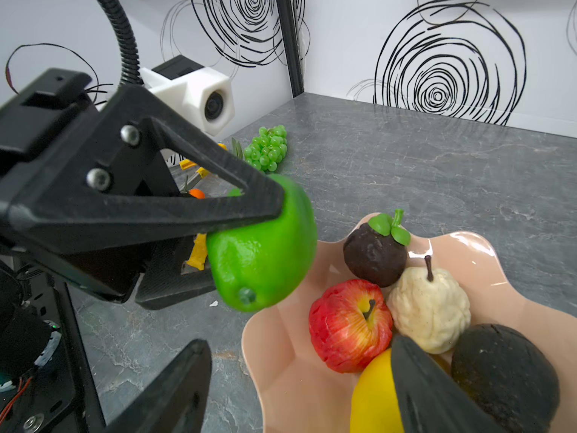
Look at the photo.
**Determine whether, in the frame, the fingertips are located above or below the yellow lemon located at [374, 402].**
Above

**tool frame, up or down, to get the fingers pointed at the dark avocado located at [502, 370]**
Down

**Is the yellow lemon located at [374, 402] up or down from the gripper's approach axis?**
Down

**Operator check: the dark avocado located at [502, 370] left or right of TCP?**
Right

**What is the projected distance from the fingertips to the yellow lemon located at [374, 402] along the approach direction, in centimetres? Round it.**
Around 4 centimetres

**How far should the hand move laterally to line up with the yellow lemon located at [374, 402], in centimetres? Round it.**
5 centimetres right

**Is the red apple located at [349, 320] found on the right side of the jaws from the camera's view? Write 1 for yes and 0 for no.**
1

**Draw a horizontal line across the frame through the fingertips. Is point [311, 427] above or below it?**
Below

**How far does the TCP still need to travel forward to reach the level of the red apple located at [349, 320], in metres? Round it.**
Around 0.08 metres

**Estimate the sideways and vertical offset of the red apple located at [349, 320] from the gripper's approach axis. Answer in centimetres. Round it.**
4 centimetres right, 8 centimetres down

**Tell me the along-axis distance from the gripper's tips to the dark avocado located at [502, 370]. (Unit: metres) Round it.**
Around 0.03 metres

